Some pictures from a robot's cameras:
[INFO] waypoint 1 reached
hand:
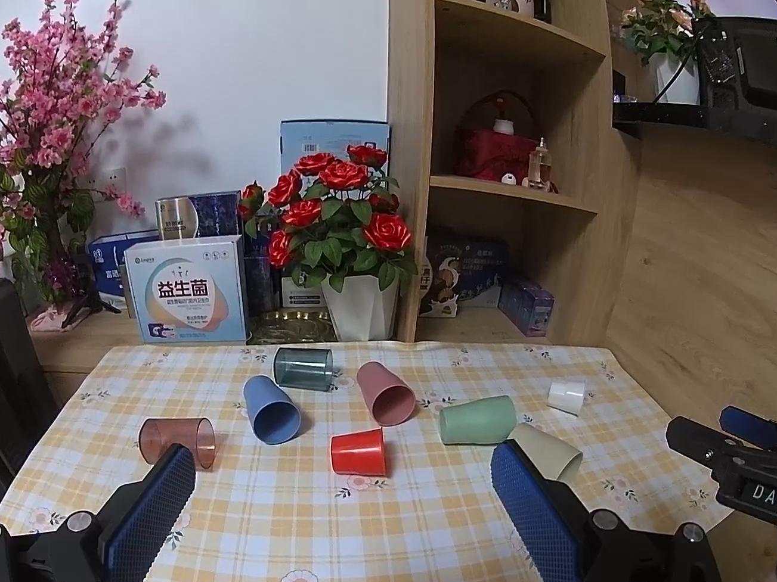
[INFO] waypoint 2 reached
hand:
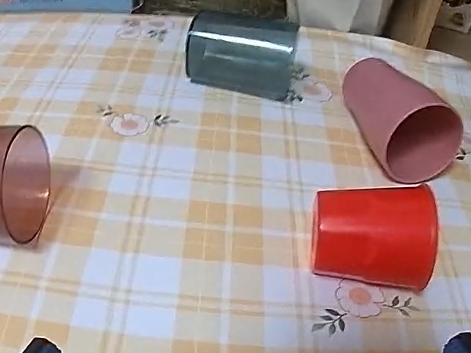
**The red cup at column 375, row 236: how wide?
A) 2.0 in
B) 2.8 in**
B)

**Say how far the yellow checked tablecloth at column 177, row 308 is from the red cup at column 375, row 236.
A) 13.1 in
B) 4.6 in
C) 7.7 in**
B)

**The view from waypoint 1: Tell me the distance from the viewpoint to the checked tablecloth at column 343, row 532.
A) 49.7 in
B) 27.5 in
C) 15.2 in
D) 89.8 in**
C)

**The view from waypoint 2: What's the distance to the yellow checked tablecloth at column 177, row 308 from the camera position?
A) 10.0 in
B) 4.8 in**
A)

